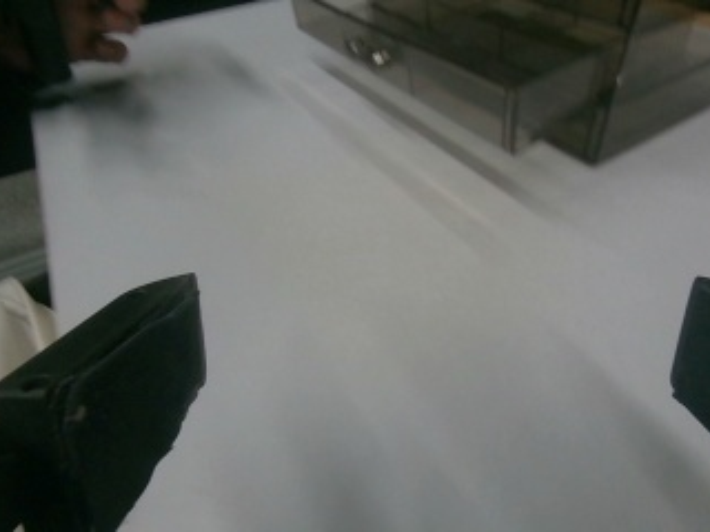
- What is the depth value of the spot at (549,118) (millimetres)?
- 218 mm
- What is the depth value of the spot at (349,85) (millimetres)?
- 360 mm
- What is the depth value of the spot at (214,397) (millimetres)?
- 183 mm
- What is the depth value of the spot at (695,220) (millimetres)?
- 219 mm
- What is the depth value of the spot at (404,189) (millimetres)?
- 261 mm
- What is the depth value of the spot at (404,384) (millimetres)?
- 177 mm
